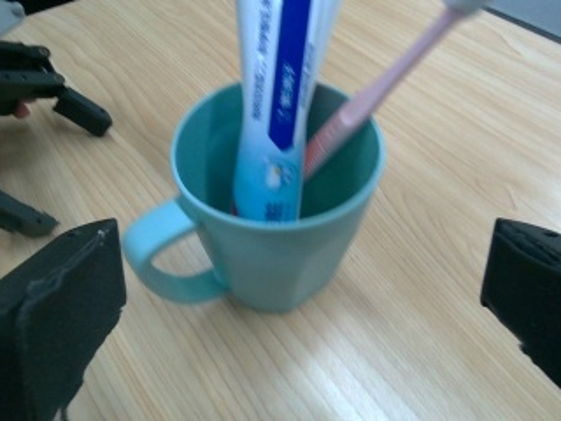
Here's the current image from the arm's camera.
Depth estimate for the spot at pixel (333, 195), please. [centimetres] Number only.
21.2
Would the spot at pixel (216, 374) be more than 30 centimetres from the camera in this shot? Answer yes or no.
No.
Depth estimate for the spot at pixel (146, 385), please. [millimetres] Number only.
195
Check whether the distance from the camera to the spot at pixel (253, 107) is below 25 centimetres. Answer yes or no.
Yes.
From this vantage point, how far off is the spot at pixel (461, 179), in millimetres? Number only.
276
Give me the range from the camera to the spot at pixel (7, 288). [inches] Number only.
2.3
